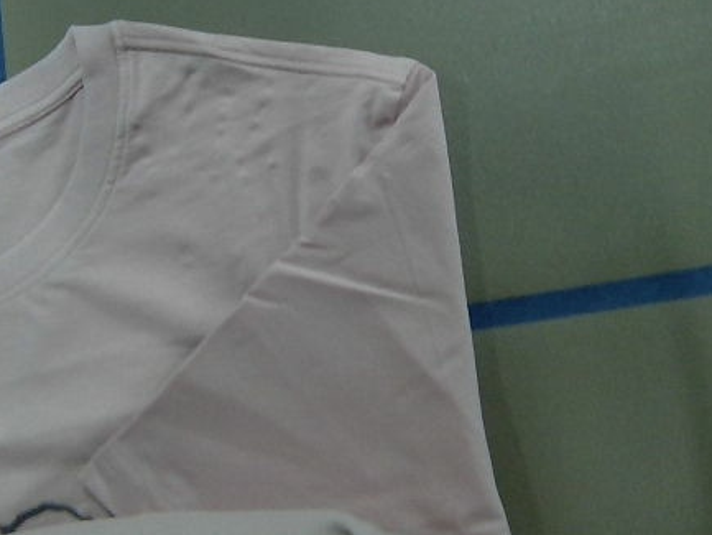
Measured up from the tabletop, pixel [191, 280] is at zero millimetres.
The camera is two hundred ninety-four millimetres above the tabletop.
